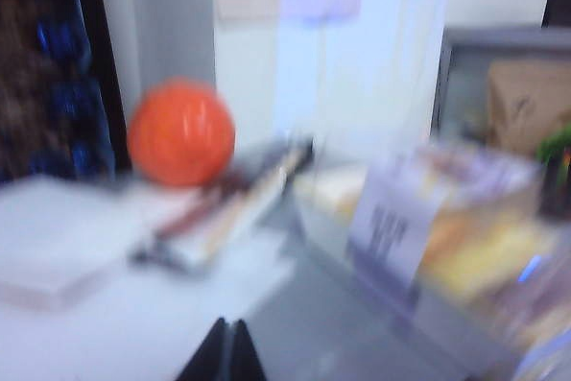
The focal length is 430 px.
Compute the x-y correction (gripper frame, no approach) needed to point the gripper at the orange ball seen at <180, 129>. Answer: 2.1 inches to the left / 1.8 inches down.
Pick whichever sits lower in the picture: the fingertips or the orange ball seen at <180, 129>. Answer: The fingertips.
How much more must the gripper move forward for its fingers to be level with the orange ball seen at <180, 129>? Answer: 7.6 inches.
